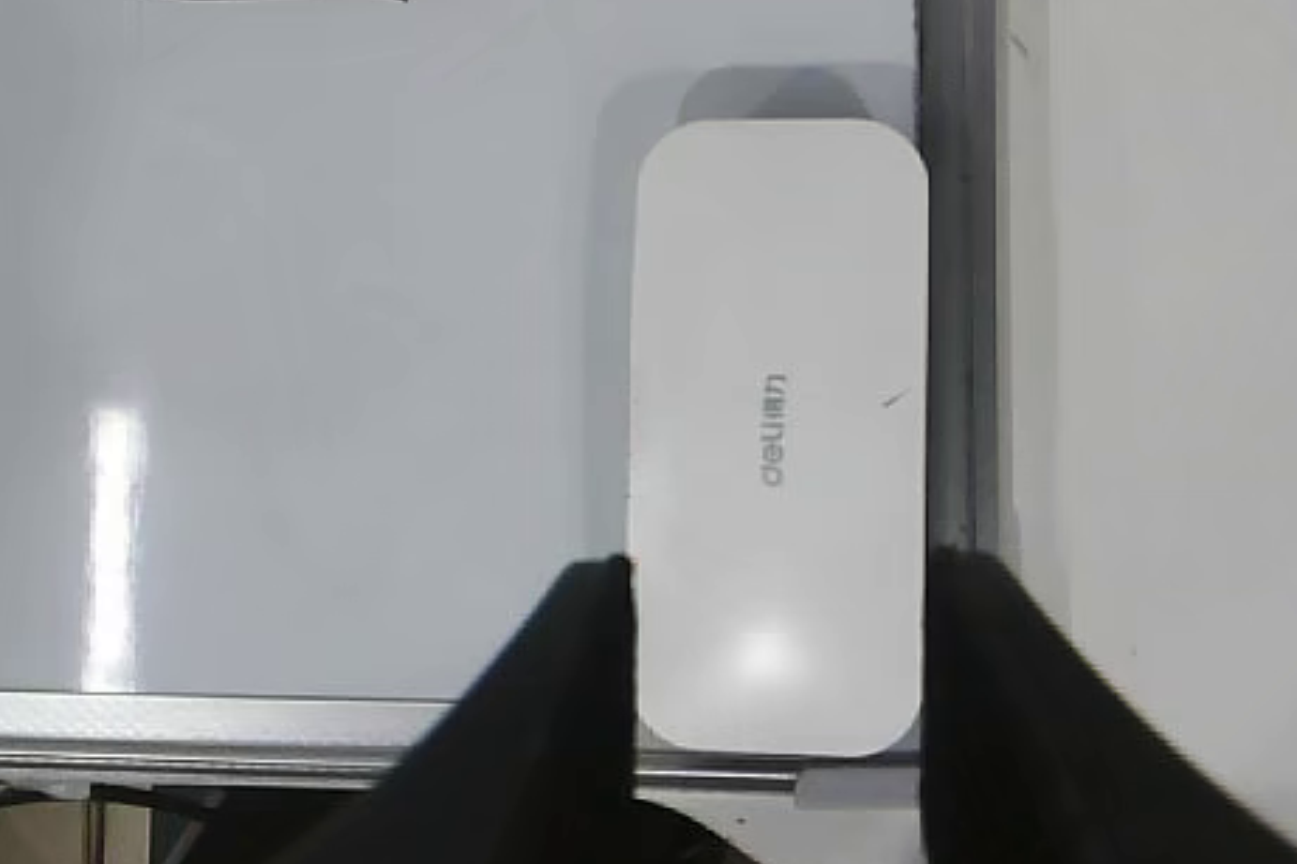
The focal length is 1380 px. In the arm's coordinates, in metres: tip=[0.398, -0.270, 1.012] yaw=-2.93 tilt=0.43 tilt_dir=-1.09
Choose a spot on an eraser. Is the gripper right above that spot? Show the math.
Eraser: pixel (777, 353)
Spot straight below the gripper: (850, 474)
Error right in the picture ≈ -0.015 m
Error up in the picture ≈ 0.025 m
Picture right, in the arm's axes = (cos(yaw), sin(yaw)) = (cos(-2.93), sin(-2.93)) = (-0.978, -0.210)
Picture up, in the arm's axes = (-sin(yaw), cos(yaw)) = (0.210, -0.978)
Move = error right * picture right + error up * picture up = -0.015 * (-0.978, -0.210) + 0.025 * (0.210, -0.978) = (0.020, -0.021) m
New position = tip + move = (0.398, -0.270) + (0.020, -0.021) = (0.418, -0.291) m
Length of the move = sqrt(0.020^2 + (-0.021)^2) = 0.029 m
Lined up (within 0.02 m)? 0.029 >= 0.02, so no
